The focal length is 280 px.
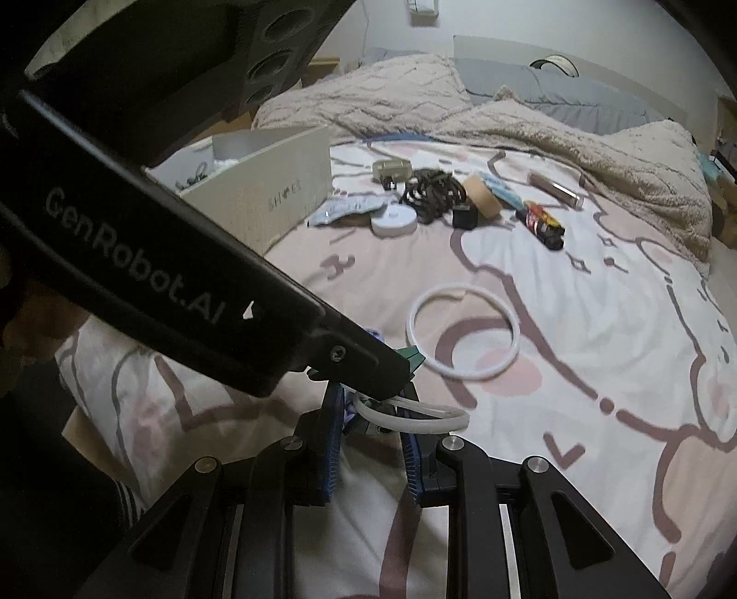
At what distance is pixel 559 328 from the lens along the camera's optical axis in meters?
0.184

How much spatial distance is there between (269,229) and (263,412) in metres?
0.213

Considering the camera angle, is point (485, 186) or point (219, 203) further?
point (485, 186)

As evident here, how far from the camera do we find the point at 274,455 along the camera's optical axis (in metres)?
0.073

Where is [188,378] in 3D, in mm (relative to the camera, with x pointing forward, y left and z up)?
(175, 134, -45)

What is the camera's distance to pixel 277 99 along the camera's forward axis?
2.005 feet

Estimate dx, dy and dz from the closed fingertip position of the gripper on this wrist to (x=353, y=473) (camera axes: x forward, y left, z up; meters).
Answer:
(-0.002, 0.010, -0.041)

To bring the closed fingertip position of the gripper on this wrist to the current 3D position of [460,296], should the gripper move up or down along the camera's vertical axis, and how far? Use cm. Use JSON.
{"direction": "up", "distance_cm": 5.3}

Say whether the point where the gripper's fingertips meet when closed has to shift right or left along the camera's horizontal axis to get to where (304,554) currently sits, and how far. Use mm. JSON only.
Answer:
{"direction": "left", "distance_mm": 32}

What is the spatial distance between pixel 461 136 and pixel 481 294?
0.486 m

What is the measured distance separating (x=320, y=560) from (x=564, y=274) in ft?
0.947

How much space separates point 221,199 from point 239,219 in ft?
0.109

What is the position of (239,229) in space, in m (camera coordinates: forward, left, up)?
(0.248, 0.129, 0.086)

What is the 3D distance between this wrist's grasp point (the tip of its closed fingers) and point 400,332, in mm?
74

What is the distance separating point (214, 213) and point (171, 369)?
0.136 metres

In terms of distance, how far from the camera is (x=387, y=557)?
0.303 feet

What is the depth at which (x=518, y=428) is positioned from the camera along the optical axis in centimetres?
13.4

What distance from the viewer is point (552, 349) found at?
173 mm

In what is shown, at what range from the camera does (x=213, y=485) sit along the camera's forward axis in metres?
0.057

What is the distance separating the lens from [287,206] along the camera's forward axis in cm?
31.0

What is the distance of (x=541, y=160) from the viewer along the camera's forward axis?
0.387 m

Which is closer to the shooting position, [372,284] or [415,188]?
[372,284]

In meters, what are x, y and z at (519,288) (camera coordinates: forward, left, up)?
(0.217, -0.125, 0.024)

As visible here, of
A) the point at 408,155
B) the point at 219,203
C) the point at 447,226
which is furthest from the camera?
the point at 408,155

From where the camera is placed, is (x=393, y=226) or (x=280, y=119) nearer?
(x=393, y=226)

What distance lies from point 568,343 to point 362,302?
0.163 meters

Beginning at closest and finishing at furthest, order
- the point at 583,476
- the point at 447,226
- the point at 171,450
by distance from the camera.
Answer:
the point at 583,476
the point at 171,450
the point at 447,226
